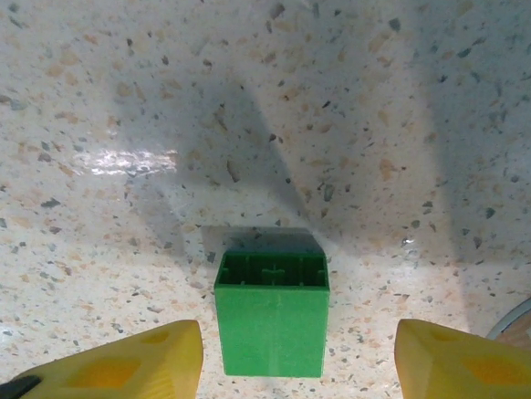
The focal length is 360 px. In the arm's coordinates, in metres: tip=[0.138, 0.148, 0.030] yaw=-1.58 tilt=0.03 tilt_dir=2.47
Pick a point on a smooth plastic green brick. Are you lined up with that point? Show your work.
Smooth plastic green brick: pixel (272, 325)
Where the gripper would land: (298, 317)
Error right in the image: about -0.008 m
Error up in the image: about -0.003 m
Image right, in the arm's axes = (cos(yaw), sin(yaw)) = (cos(-1.58), sin(-1.58)) = (-0.009, -1.000)
Image up, in the arm's axes = (-sin(yaw), cos(yaw)) = (1.000, -0.009)
Move = error right * image right + error up * image up = -0.008 * (-0.009, -1.000) + (-0.003) * (1.000, -0.009) = (-0.003, 0.008) m
Target = tip + move = (0.138, 0.148) + (-0.003, 0.008) = (0.135, 0.156) m
Length of the move = sqrt((-0.003)^2 + 0.008^2) = 0.009 m
Lined up (within 0.02 m)? 0.009 < 0.02, so yes
